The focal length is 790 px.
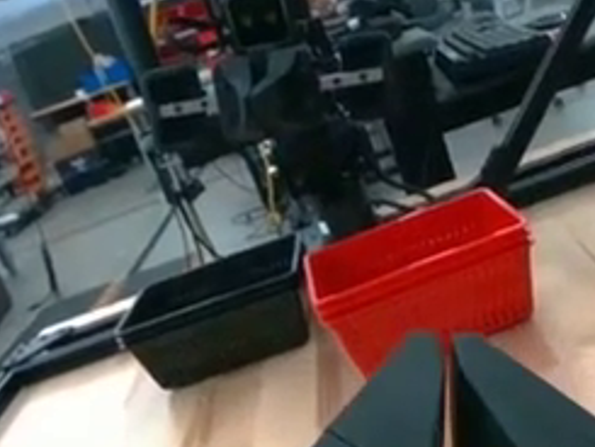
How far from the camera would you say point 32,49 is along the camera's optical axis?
16.896 ft

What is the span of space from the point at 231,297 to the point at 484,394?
55.0 cm

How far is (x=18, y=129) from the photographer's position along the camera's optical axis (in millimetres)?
5206

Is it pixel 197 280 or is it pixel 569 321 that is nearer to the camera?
pixel 569 321

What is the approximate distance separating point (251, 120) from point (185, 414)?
22.2 cm

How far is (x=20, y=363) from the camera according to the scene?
0.821 m

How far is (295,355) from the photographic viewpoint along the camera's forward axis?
61.8cm

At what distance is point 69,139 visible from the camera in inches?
207.64

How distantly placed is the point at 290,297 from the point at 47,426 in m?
0.236

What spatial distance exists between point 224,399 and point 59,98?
493.6cm

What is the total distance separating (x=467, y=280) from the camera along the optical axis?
521 millimetres

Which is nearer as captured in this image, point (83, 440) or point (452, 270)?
point (452, 270)

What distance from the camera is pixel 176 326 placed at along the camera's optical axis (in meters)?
0.630

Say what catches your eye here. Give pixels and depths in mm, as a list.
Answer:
- red baskets [421, 273]: 521 mm
- black baskets [217, 309]: 627 mm

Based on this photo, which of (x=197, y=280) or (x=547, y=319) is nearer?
(x=547, y=319)

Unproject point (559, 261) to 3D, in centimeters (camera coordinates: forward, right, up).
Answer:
(57.8, 19.8, -2.9)

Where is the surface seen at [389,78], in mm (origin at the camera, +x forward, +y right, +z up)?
(597, 72, 110)

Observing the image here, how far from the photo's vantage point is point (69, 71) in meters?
5.188
